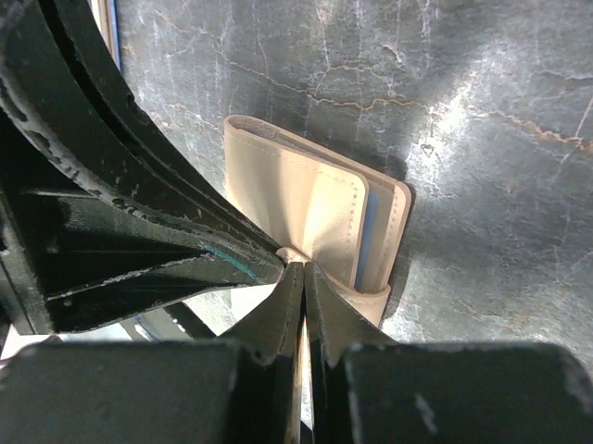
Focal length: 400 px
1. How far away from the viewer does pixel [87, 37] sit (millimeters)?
Depth: 93 mm.
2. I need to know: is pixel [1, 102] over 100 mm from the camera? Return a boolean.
False
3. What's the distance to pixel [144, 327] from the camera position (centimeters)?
Maybe 39.0 cm.
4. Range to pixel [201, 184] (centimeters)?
About 12.6 cm from the camera.
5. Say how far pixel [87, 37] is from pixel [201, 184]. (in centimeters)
The distance is about 4.9 cm.
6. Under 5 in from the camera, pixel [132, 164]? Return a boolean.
True
